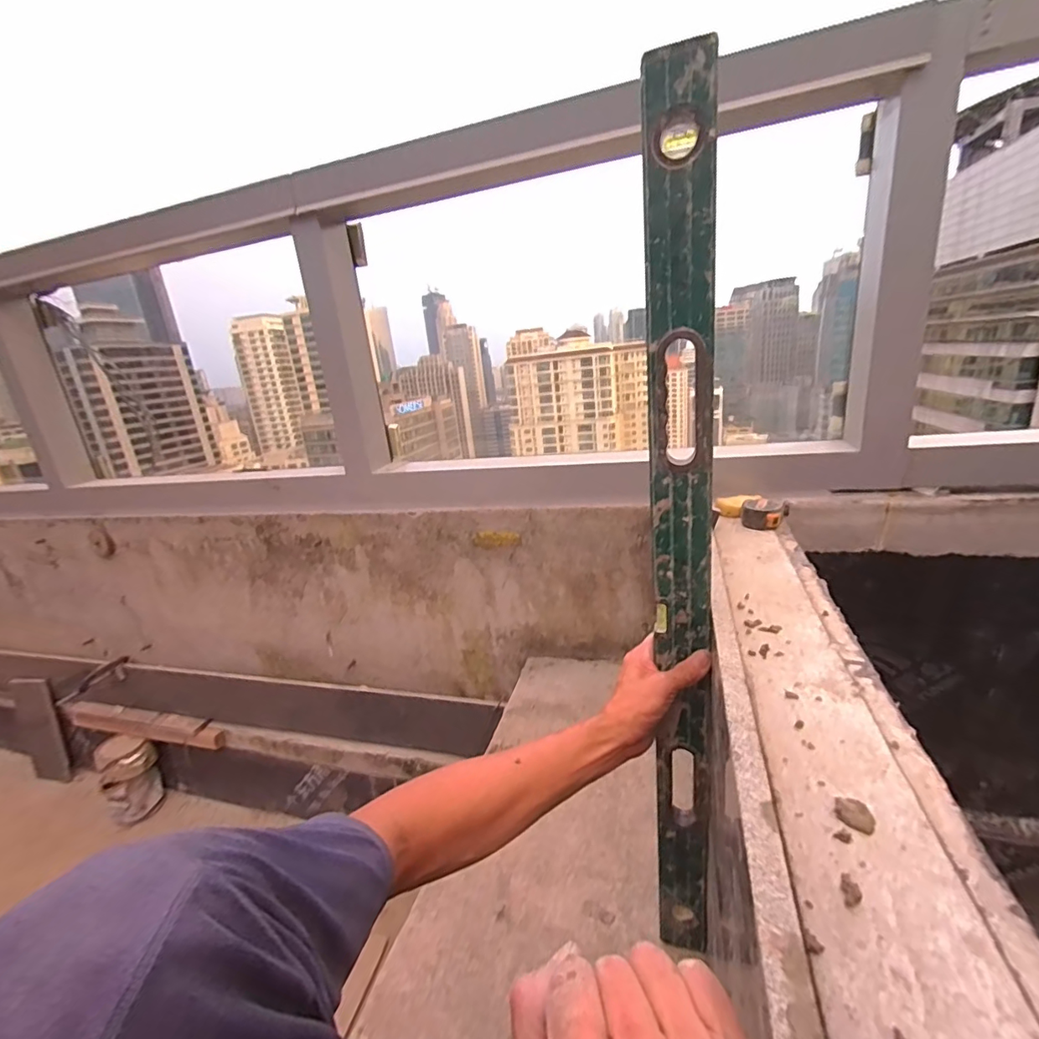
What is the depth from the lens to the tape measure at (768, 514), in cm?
93.0
